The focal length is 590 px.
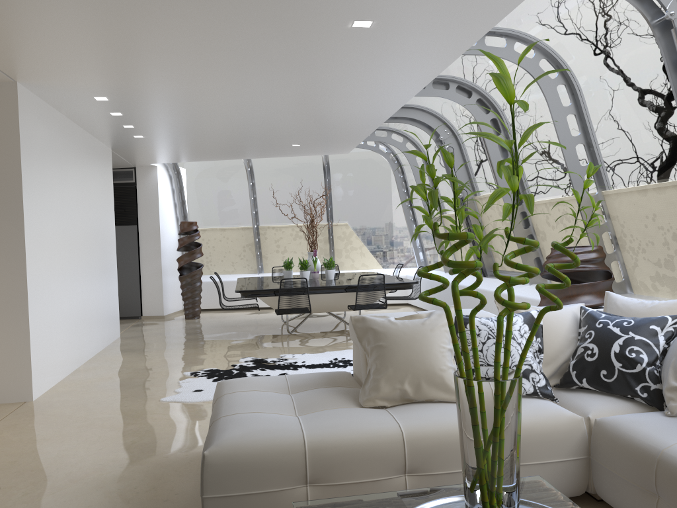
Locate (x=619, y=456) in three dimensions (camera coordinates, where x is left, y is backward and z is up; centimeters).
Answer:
(-125, -262, -90)

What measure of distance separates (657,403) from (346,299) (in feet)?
18.4

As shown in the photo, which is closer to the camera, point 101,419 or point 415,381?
point 415,381

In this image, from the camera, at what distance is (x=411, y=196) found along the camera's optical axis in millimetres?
1657

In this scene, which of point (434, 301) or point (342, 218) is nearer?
point (434, 301)

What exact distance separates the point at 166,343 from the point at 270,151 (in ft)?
11.9

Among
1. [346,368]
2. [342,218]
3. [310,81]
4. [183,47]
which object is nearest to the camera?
[183,47]

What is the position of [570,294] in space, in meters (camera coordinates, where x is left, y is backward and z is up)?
(-1.87, -4.73, -0.33)

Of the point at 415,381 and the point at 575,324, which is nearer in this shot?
the point at 415,381

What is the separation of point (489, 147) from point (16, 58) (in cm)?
502

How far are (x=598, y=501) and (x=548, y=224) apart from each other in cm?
431

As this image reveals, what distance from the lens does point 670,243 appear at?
4.96 meters

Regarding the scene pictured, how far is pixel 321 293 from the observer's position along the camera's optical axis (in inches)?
309

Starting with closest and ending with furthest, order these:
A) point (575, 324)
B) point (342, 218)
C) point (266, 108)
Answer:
point (575, 324)
point (266, 108)
point (342, 218)

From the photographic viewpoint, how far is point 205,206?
12204 millimetres

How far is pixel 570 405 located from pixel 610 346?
1.25ft

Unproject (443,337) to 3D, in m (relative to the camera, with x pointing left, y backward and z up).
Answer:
(-0.57, -3.20, -0.46)

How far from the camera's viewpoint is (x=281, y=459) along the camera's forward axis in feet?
8.56

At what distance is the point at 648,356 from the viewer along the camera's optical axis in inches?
118

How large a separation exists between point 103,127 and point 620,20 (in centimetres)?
589

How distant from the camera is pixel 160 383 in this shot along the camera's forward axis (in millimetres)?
5870

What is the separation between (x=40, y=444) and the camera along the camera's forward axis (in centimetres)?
414

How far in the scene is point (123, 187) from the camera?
36.7ft
